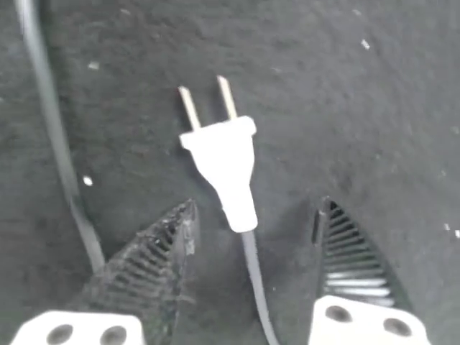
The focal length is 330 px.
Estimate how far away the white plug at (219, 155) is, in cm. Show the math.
Physical size ≈ 2.2 cm
Edges: (197, 169), (251, 137)
Size in pixels = √((251 − 197)² + (169 − 137)²) = 63 px
Depth = focal length × physical size / size in pixels = 330 × 2.2 / 63 = 11.5 cm
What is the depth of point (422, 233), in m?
0.14
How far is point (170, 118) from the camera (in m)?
0.11
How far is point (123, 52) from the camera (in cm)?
10.4
